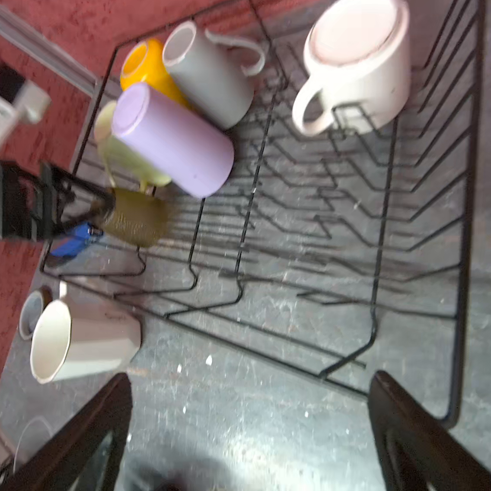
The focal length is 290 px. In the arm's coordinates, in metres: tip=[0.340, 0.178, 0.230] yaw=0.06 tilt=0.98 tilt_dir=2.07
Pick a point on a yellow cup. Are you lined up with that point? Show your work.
Yellow cup: at (142, 68)
Where the gripper would land if lowered vertically: (370, 363)
Gap right in the picture ≈ -0.195 m
Gap up in the picture ≈ 0.321 m
Picture right, in the arm's axes = (cos(yaw), sin(yaw)) = (cos(0.06), sin(0.06)) = (0.998, 0.060)
Picture up, in the arm's axes = (-sin(yaw), cos(yaw)) = (-0.060, 0.998)
Move = gap right × picture right + gap up × picture up = -0.195 × (0.998, 0.060) + 0.321 × (-0.060, 0.998) = (-0.214, 0.309) m
Goal = tip + move = (0.340, 0.178) + (-0.214, 0.309) = (0.126, 0.487) m
Distance to move = √((-0.214)² + 0.309²) = 0.376 m
Lined up (within 0.02 m)? 0.376 ≥ 0.02, so no
